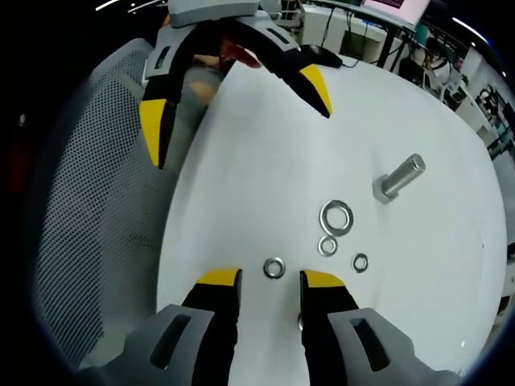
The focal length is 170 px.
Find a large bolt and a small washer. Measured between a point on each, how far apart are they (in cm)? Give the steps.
Large bolt: pixel (387, 186), depth ≈ 14.1 cm
Small washer: pixel (274, 260), depth ≈ 14.2 cm
Gap in the image plane ≈ 13.4 cm
Depth gap = 14.2 − 14.1 = 0.1 cm
Total distance = √(gap in the image plane² + depth gap²) = √(13.4² + 0.1²) = 13.4 cm
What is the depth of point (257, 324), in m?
0.121
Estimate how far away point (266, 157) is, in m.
0.181
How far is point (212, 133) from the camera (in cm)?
19.8
